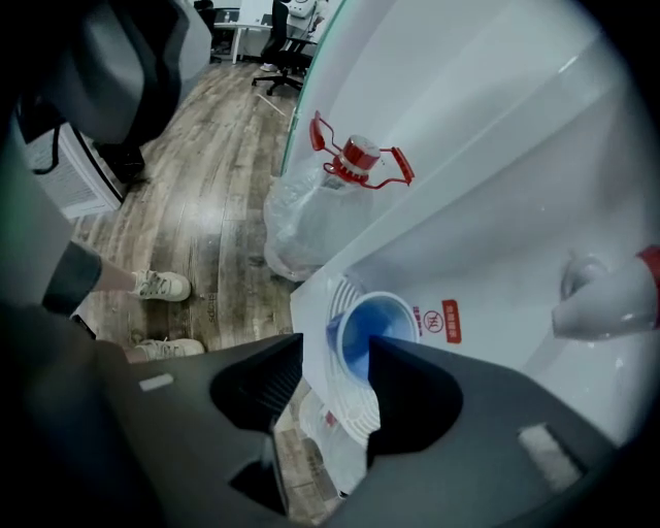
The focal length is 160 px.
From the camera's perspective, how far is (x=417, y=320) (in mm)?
119

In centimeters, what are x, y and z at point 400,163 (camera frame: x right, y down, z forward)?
(13.6, -19.1, 25.7)

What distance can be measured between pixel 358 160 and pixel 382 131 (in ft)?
1.071

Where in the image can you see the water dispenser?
(496,196)

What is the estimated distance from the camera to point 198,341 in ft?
1.368

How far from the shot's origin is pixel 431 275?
110mm

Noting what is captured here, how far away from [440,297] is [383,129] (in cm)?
53.7

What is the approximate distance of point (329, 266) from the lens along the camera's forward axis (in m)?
0.226

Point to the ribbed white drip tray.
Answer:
(345, 419)

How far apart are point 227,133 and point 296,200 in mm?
1042

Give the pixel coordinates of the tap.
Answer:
[603, 300]

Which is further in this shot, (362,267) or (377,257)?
(362,267)

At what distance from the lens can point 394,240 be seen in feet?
0.393

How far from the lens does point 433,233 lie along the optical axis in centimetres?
9.5

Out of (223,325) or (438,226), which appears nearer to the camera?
(438,226)

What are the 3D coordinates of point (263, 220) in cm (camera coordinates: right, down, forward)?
(-29.8, -18.6, 65.1)

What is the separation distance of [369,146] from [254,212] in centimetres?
58.8

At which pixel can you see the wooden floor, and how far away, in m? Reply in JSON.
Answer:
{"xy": [205, 205], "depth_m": 0.558}

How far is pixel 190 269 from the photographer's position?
1.568 feet

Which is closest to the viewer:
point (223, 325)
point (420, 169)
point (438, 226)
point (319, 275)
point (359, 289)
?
point (438, 226)

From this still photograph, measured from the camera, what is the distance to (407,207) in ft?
0.329
